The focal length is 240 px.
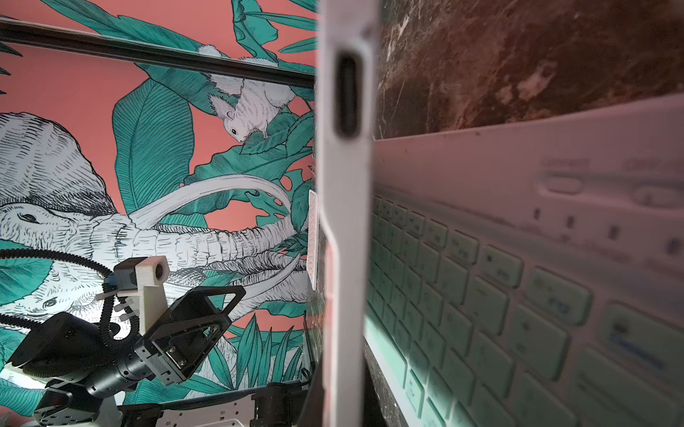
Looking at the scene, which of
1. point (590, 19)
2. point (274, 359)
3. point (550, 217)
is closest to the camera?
point (550, 217)

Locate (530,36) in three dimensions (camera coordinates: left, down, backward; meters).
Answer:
(-0.090, -0.080, -0.112)

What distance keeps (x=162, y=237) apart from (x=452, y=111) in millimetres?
808

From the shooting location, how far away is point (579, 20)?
0.094 meters

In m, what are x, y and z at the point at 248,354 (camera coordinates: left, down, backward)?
(0.317, 0.442, -0.839)

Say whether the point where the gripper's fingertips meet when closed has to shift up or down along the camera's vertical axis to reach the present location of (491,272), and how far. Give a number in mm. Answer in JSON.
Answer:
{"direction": "up", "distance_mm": 34}

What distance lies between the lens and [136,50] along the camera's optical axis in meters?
0.602

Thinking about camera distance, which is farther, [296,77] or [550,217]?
[296,77]

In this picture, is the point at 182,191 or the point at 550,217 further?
the point at 182,191

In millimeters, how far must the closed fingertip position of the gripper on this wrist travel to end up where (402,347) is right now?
59

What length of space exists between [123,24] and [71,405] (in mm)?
665

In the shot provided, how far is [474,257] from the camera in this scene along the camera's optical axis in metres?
0.086

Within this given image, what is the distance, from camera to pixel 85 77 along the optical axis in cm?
59.1

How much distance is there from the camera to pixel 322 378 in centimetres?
7.1

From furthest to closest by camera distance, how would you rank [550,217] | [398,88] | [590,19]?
[398,88] → [590,19] → [550,217]

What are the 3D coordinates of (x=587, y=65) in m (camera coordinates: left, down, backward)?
(-0.096, -0.055, -0.092)

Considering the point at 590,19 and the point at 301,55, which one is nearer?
the point at 590,19

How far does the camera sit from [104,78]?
1.970ft

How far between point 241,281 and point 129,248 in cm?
31.8

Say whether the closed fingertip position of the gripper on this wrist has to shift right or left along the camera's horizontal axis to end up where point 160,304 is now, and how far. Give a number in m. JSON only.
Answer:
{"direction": "left", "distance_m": 0.238}

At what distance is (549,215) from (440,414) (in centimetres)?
9.3

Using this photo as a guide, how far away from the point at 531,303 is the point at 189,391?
3.442 feet

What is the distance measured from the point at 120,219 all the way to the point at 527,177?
2.907 feet

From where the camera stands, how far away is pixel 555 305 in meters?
0.061

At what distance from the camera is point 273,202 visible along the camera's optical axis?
0.764 meters

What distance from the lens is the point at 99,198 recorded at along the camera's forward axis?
0.641 meters

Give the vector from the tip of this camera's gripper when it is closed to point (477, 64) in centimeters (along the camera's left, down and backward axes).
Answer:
(-8.1, -13.6, -4.6)
